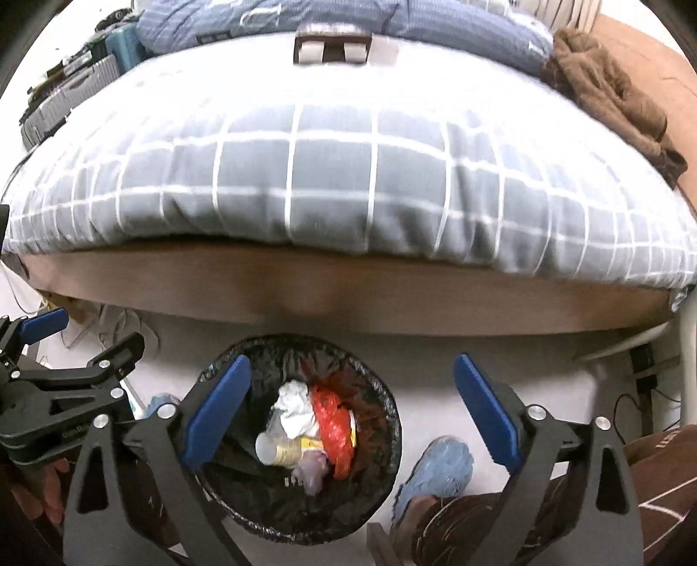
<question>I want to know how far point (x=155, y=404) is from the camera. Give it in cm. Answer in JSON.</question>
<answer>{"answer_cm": 44.2}</answer>
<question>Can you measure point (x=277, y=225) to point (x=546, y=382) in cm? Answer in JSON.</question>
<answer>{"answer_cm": 75.8}</answer>
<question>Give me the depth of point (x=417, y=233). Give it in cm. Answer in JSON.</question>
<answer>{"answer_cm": 16.4}</answer>
